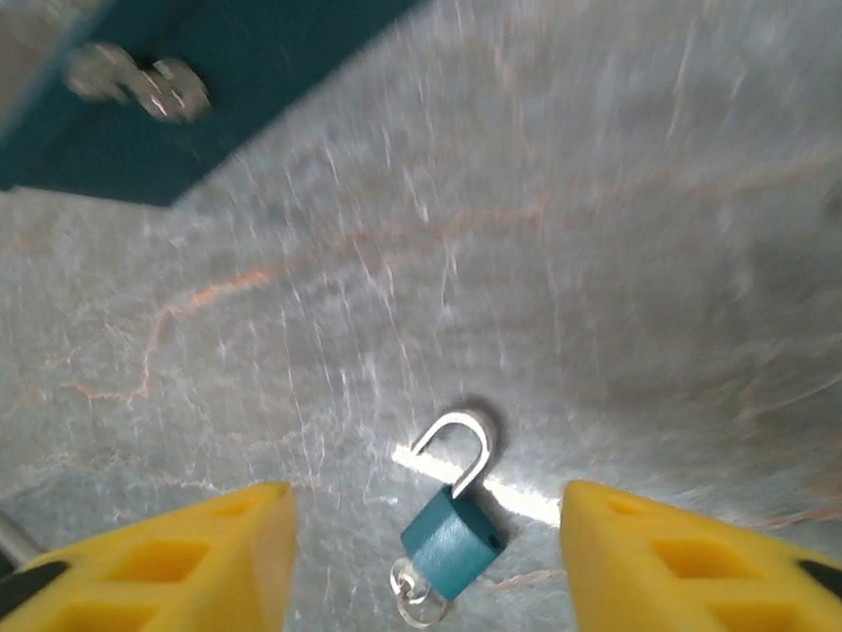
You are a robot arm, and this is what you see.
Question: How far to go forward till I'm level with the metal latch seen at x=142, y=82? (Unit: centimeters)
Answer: That'd be 10 centimeters.

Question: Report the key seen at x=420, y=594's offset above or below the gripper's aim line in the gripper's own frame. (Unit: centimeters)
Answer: For the arm to point straight at the key seen at x=420, y=594, its up/down shift in the gripper's own frame is 8 centimeters down.

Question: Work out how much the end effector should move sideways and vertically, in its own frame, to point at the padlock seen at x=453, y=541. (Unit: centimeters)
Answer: The gripper should go 1 centimeter right and 5 centimeters down.

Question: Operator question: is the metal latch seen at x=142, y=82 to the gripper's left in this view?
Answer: Yes

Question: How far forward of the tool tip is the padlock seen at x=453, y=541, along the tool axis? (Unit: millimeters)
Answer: Something like 33 millimeters.

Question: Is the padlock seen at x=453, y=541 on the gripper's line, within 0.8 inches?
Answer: No

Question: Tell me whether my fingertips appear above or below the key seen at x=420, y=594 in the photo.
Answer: In the photo, the fingertips are above the key seen at x=420, y=594.

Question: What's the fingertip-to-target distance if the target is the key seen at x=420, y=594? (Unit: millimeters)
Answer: approx 90 millimeters

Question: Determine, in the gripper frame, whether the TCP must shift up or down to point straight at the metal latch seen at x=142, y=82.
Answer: Go up.

